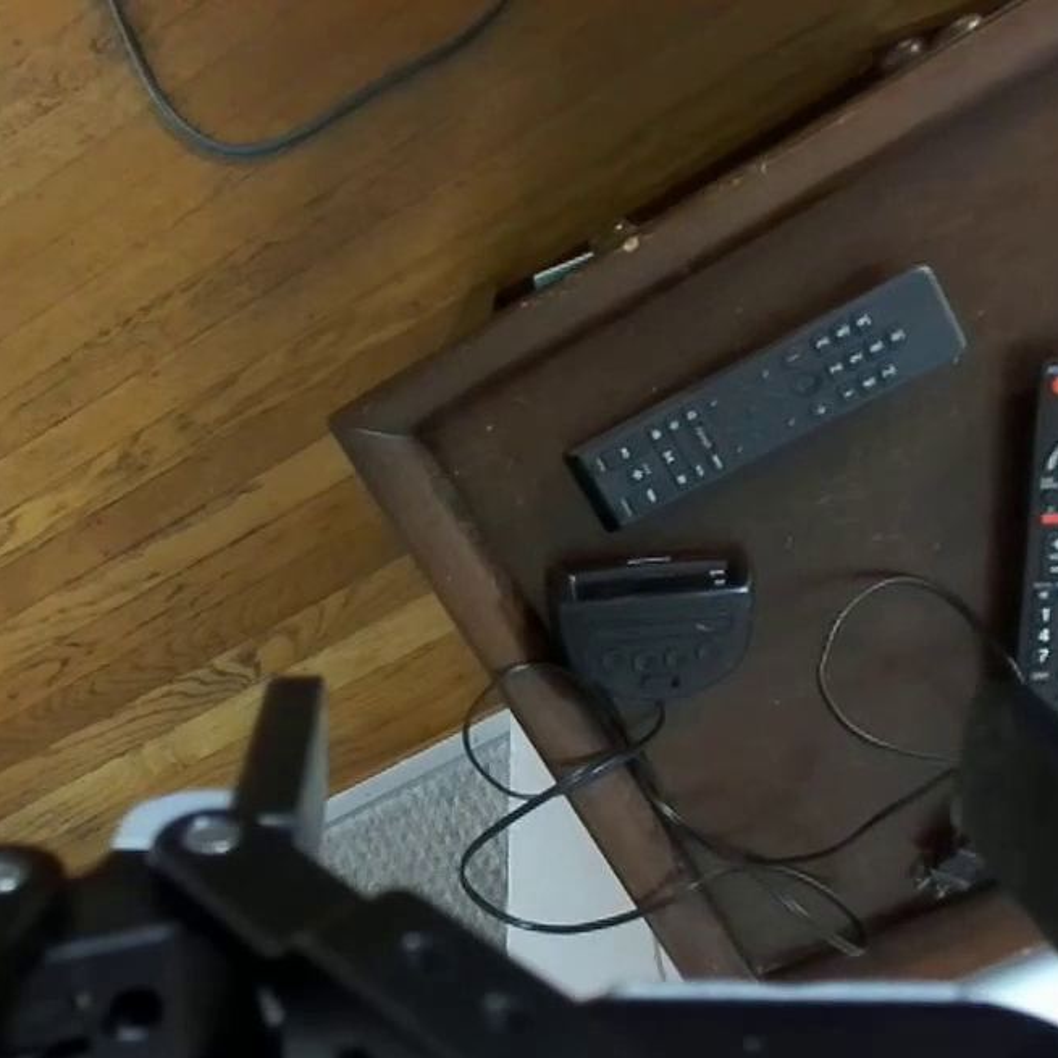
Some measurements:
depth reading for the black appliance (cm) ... 56.4
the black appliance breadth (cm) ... 8.8
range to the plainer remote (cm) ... 53.9
